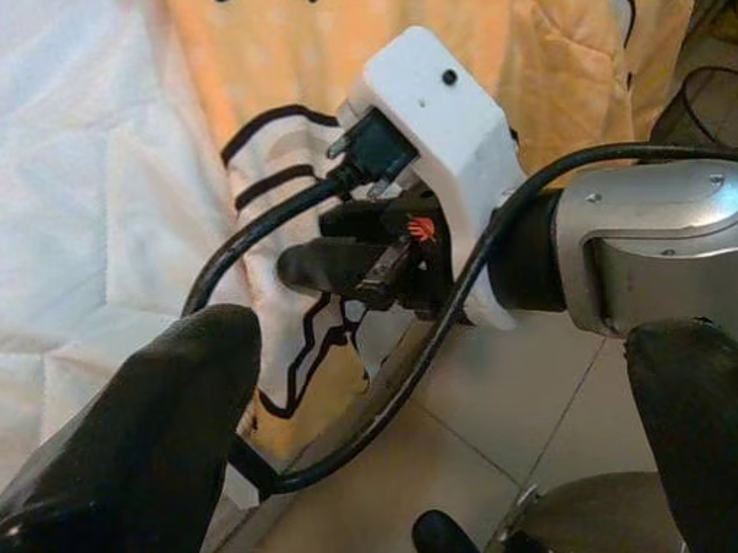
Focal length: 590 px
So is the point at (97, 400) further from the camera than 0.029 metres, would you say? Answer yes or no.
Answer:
yes
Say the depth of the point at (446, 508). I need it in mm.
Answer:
806 millimetres.
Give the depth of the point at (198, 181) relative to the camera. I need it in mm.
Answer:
That's 270 millimetres.
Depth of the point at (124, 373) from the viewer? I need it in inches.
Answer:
It's roughly 3.0 inches from the lens.
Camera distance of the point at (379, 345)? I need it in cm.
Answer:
34.1 centimetres or so.
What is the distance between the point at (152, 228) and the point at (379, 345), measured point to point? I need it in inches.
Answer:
~5.6 inches
